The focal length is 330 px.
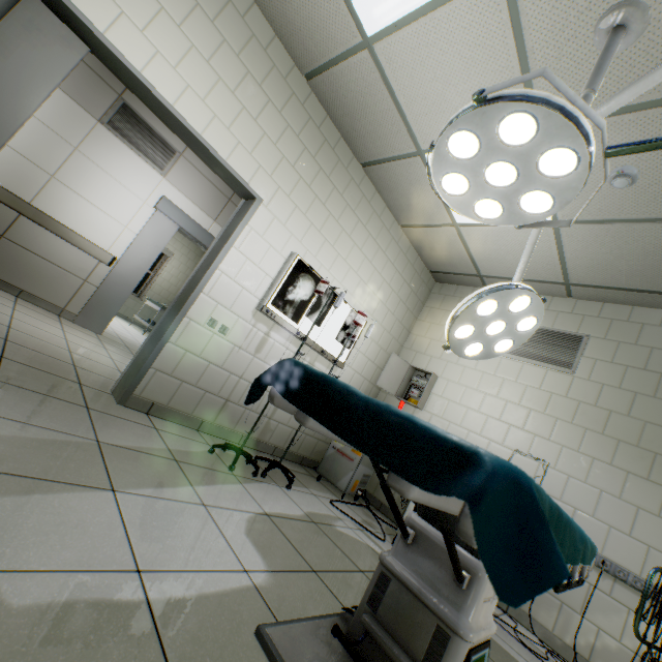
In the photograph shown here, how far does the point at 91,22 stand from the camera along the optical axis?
207 centimetres

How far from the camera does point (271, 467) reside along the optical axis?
2918 mm

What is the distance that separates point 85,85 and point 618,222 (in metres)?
6.43

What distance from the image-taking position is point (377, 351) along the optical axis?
15.3ft

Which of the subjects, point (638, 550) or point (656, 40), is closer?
point (656, 40)

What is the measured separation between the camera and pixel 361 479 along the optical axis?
373 cm

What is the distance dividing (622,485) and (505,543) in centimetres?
352

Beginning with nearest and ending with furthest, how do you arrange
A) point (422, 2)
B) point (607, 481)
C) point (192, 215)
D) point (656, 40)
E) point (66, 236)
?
point (656, 40) → point (422, 2) → point (607, 481) → point (66, 236) → point (192, 215)

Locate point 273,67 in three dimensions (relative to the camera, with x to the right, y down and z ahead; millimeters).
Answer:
(-500, -2291, 2881)

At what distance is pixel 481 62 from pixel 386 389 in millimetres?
3442

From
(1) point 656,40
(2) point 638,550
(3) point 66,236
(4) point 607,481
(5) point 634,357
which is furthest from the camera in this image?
(3) point 66,236

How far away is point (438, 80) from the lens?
2.48m

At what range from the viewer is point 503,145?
1289mm

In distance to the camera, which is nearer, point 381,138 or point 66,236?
point 381,138

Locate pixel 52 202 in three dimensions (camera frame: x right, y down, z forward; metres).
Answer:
(-3.78, -1.75, 4.49)

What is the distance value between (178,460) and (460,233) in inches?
145

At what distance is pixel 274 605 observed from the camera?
1.37m

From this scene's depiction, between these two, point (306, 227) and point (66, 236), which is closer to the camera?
point (306, 227)

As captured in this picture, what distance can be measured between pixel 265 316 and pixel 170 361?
3.19 feet

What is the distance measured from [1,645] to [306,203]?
11.0 feet

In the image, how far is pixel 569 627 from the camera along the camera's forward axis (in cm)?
271

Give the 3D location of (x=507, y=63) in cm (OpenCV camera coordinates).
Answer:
(116, -175, 217)

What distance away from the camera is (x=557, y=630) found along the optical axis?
2740mm
